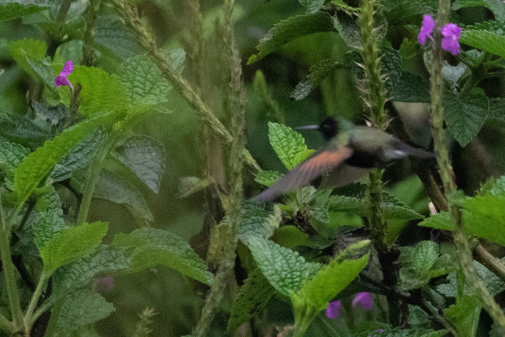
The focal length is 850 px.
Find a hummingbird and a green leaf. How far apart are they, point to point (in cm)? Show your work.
Hummingbird: at (343, 156), depth ≈ 44.2 cm
Green leaf: at (53, 155), depth ≈ 40.0 cm
Difference in the image plane ≈ 14.1 cm
Depth difference = 44.2 - 40.0 = 4.2 cm
Straight-line distance = sqrt(difference in the image plane^2 + depth difference^2) = sqrt(14.1^2 + 4.2^2) = 14.7 cm
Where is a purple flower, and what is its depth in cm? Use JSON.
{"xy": [451, 38], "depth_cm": 42.2}
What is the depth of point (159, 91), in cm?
46.9
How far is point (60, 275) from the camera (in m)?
0.427
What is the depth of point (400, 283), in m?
0.459
